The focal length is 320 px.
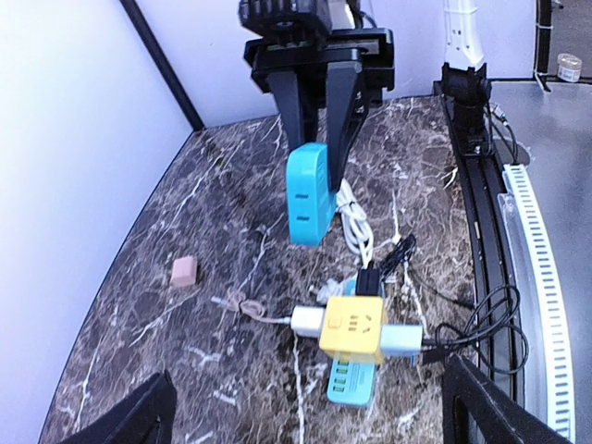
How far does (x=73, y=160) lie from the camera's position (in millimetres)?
584

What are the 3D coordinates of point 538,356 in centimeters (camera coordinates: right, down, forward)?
(29.9, 15.9, 27.3)

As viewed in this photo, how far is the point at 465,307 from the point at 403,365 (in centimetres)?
11.0

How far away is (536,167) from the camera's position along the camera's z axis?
0.434 meters

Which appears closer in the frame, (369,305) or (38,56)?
(369,305)

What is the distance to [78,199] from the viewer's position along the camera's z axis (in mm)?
596

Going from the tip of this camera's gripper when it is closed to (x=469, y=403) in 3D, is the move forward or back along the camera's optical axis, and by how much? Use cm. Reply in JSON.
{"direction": "back", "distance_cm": 2.9}

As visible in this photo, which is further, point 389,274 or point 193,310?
point 193,310

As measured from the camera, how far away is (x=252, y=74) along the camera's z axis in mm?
193

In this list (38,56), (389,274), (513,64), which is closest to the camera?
(389,274)

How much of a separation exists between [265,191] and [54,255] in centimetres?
46.9

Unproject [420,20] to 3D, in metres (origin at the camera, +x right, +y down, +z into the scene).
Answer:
(0.308, -0.472, 0.593)

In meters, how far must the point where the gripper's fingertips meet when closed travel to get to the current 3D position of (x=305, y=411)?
0.302

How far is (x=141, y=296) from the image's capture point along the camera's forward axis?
0.549m

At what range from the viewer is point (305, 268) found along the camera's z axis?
1.564 ft

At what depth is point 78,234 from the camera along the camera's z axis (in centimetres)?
59.4

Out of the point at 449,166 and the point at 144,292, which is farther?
the point at 144,292

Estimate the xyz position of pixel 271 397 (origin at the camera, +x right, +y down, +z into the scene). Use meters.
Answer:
(-0.021, 0.221, 0.363)

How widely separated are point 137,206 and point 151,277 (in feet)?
0.900

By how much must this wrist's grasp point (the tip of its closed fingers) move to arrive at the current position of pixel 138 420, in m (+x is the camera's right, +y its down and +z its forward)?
(-0.040, -0.005, -0.030)

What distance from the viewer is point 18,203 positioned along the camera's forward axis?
0.461 metres

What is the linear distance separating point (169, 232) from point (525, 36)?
94.9 cm

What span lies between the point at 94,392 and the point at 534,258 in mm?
737

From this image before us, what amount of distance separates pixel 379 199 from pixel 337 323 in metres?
0.271

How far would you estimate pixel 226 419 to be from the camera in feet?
1.174

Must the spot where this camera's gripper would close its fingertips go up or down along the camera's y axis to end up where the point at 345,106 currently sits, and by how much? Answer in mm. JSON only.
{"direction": "up", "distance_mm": 122}

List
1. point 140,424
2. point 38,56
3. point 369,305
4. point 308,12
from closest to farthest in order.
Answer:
point 140,424, point 308,12, point 369,305, point 38,56
